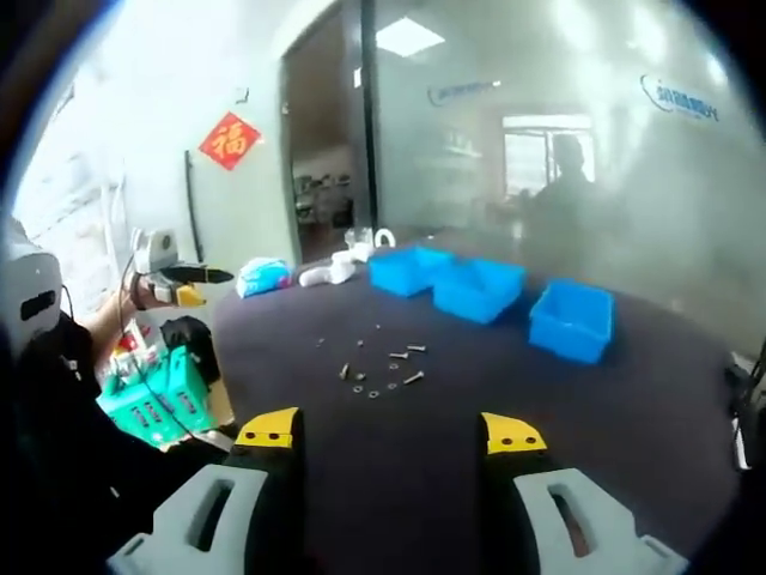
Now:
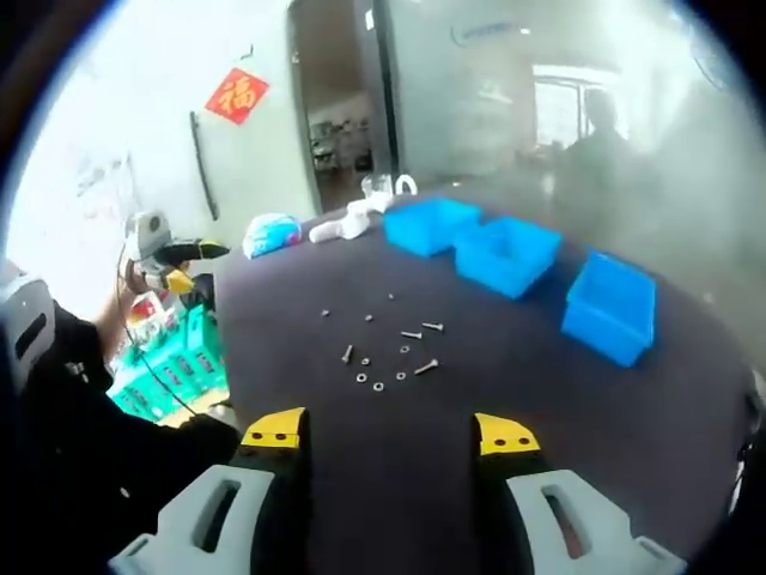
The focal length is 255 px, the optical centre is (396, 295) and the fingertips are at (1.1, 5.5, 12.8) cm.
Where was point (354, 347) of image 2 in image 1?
[350, 366]
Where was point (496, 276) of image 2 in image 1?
[469, 307]
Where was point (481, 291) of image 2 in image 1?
[457, 321]
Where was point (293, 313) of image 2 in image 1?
[289, 342]
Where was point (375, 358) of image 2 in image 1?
[368, 374]
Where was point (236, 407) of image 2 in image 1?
[230, 431]
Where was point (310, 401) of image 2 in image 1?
[307, 408]
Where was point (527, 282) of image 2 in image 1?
[497, 310]
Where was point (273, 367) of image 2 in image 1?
[274, 384]
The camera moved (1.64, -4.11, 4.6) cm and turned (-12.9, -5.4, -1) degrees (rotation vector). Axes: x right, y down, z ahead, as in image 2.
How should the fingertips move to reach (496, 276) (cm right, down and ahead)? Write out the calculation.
In image 1: (469, 307)
Lens distortion: too large to triangulate
Depth by eye ≈ 32.7 cm
Right of the camera ≈ 13.6 cm
Down from the camera ≈ -2.7 cm
From the fingertips = (right, down, depth) - fingertips = (13.6, -2.7, 32.7) - (1.1, 5.5, 12.8) = (12.5, -8.2, 19.9) cm
Would the fingertips close on that exact spot? no
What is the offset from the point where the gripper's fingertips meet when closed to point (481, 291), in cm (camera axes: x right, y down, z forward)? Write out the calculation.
In image 1: (457, 321)
Lens distortion: small
With the camera's turn undone = (457, 321) rotated by (12.9, 5.4, 1) degrees = (483, 265)
Parallax in y = 265 - 291 = -26 px
Pixels from centre = 265 - 295 = -30 px
Depth = (focal length · move down - pixels from centre · move ahead) / parallax = (255 · (-4.11) - (-30) · 4.6) / (-26) = (-1048.05 - (-138)) / (-26) = -910.05 / (-26) = 35.0 cm
Right of the camera ≈ 12.3 cm
Down from the camera ≈ -0.6 cm
From the fingertips = (right, down, depth) - fingertips = (12.3, -0.6, 35.0) - (1.1, 5.5, 12.8) = (11.2, -6.1, 22.2) cm
Would the fingertips close on that exact spot? no
